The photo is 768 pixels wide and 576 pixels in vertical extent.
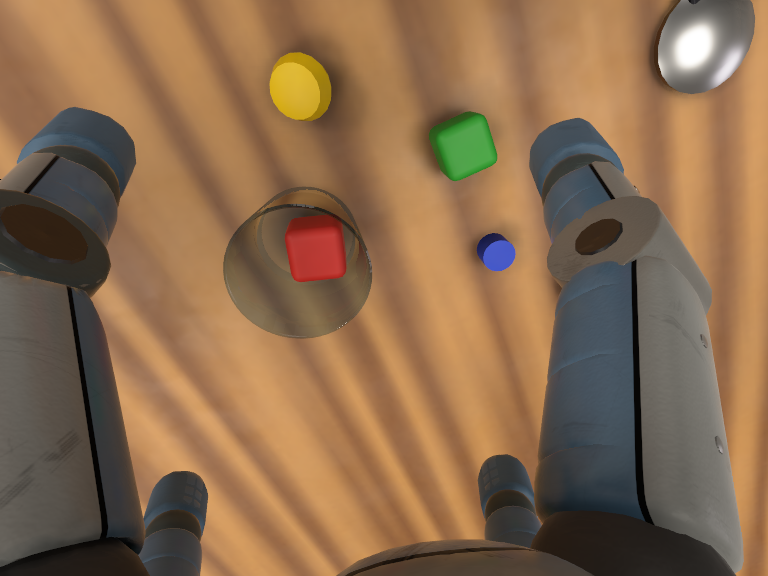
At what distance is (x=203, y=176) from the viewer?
0.793ft

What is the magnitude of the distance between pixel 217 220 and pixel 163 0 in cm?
10.8

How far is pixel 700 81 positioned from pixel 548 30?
0.291ft

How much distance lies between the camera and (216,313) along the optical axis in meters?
0.278

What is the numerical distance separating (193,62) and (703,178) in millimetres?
301

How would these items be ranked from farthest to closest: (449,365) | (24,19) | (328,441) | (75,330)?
(328,441), (449,365), (24,19), (75,330)

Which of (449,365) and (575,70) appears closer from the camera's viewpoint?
(575,70)

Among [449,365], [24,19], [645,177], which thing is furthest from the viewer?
[449,365]

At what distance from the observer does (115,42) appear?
211 millimetres

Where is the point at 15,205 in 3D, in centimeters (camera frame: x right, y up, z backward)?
(-5.7, 1.3, -6.8)

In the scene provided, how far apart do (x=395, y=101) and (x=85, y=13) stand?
6.02 inches

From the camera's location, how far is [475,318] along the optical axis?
0.975ft

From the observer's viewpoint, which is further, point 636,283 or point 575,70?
point 575,70

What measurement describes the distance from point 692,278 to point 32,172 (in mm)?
119

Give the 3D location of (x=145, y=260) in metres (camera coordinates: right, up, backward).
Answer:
(-0.142, 0.016, -0.259)

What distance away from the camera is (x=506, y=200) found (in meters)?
0.263

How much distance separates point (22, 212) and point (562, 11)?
251mm

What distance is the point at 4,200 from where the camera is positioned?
6.7cm

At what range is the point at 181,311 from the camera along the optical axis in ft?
0.904

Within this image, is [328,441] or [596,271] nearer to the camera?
[596,271]

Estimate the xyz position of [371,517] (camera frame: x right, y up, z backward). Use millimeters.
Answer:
(-11, -197, -374)

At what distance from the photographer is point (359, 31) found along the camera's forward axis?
219mm

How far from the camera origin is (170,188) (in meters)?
0.243
